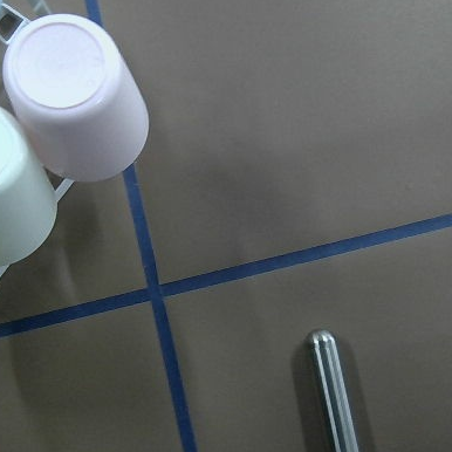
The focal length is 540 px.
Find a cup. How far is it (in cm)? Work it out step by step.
Location: (77, 102)
Edge pixels: (36, 20), (113, 174)
Size in pixels = sqrt((113 - 36)^2 + (174 - 20)^2) = 172 px
True size: about 9.0 cm
Depth = focal length * true size / size in pixels = 540 * 9.0 / 172 = 28.3 cm
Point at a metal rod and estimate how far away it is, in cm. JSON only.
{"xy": [322, 342], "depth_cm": 38.3}
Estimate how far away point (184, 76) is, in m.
0.424
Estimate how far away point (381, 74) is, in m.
0.426
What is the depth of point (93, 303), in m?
0.403
